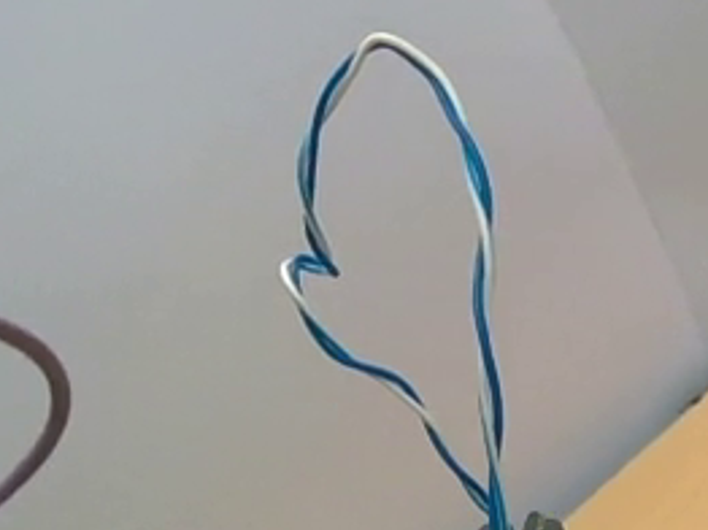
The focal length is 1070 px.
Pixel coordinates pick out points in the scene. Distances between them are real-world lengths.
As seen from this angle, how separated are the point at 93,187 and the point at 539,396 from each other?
38.9cm

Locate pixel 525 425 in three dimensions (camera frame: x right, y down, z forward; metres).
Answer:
(0.146, 0.137, 0.900)

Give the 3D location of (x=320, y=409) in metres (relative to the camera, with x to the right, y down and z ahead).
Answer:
(-0.025, 0.111, 0.829)

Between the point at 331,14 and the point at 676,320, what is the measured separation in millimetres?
410

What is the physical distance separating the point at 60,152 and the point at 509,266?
35.2 centimetres

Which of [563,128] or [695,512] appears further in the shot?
[563,128]

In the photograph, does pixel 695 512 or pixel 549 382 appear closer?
pixel 695 512

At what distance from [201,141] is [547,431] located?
0.368 metres

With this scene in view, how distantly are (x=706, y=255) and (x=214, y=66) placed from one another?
1.438 feet

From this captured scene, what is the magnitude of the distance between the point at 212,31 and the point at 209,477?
0.316 meters

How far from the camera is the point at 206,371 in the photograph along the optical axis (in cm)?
79.7

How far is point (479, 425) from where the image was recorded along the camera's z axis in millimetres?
882

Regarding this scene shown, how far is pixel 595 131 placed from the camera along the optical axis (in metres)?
0.935

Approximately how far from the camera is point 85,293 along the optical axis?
0.767 metres

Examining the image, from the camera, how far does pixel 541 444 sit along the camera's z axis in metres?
0.905

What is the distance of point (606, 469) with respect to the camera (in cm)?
93.3

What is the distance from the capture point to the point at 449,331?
34.41 inches

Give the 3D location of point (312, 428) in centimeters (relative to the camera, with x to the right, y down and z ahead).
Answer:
(-3.1, 12.5, 82.6)

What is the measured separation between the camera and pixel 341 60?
845 mm

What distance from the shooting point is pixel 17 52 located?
75.5 centimetres
